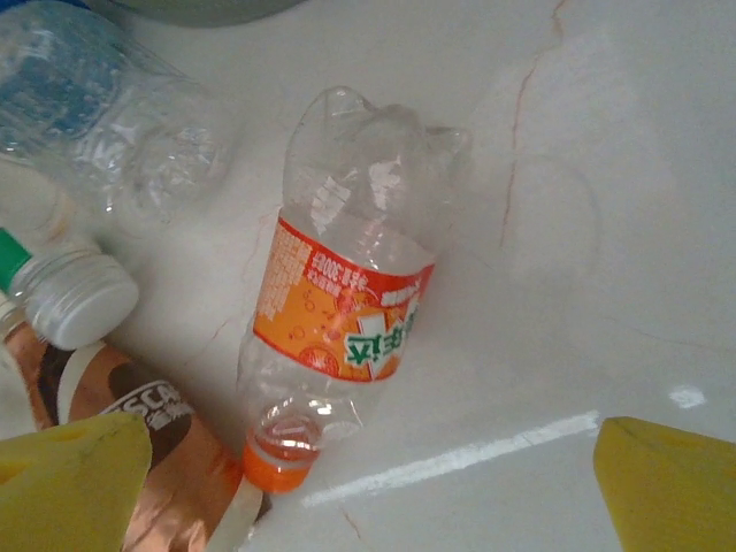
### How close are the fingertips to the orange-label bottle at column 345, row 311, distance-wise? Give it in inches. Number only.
2.1

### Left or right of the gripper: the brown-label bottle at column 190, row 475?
left

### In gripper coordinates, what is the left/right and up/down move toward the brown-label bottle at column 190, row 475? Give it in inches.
left: 2.7 / down: 2.9

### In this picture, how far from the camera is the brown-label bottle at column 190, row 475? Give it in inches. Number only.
6.8

